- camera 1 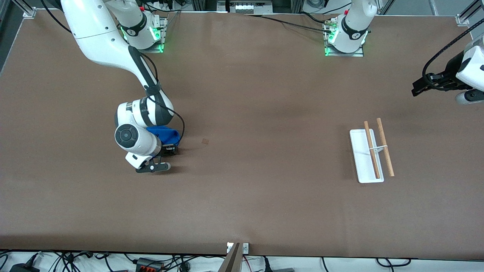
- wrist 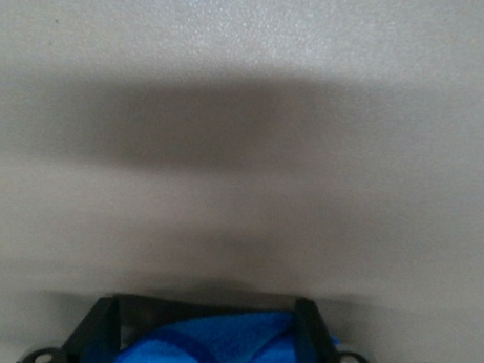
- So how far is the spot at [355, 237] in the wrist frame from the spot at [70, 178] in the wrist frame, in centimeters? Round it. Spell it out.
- ten centimetres
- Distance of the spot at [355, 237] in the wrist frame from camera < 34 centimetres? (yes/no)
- yes
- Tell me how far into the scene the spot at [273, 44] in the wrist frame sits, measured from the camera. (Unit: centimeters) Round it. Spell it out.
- thirteen centimetres
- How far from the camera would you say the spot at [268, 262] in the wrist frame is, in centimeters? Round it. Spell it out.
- fifteen centimetres
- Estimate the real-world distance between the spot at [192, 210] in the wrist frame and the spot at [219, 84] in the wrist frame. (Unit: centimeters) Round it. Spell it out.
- five centimetres
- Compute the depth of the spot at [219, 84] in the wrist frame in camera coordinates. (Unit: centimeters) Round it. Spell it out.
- thirteen centimetres
